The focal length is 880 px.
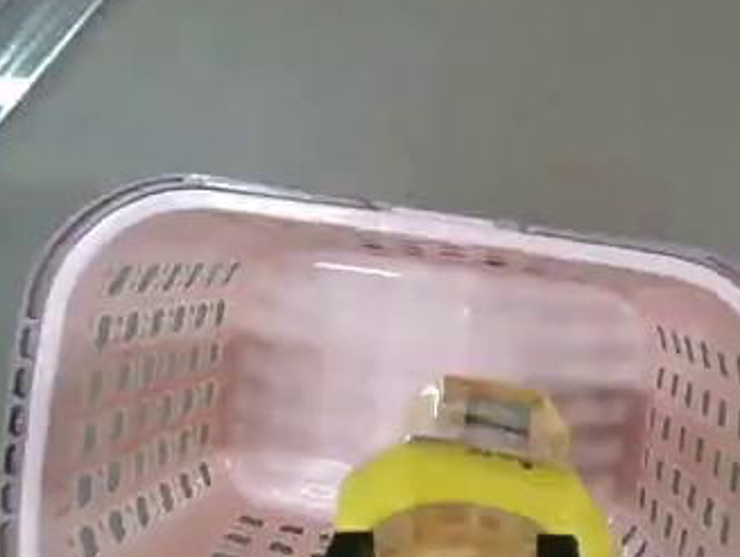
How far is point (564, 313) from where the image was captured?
481 millimetres

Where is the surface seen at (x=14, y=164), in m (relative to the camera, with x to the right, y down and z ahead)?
(-0.197, -0.064, 0.530)

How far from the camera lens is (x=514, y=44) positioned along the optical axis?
48.9 centimetres

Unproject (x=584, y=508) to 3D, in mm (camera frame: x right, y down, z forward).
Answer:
(47, 50, 186)

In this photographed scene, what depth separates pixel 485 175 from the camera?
1.621 feet

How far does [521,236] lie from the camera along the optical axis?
0.325 meters

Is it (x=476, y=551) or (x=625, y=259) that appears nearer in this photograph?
(x=476, y=551)

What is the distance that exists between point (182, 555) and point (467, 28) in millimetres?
313

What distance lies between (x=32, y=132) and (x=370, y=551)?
445 mm

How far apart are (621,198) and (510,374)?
4.65 inches

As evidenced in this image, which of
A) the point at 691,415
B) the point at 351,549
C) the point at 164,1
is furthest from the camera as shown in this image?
the point at 164,1

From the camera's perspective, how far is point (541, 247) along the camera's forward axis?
0.323 meters

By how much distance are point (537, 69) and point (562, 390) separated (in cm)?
18.2

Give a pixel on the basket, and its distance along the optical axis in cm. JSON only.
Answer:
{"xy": [718, 270], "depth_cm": 31.1}

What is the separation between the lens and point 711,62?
474 millimetres

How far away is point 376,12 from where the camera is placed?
1.636ft

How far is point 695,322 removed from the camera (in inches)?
14.60

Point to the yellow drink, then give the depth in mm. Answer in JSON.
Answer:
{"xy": [476, 499], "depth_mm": 176}

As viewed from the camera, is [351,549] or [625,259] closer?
[351,549]
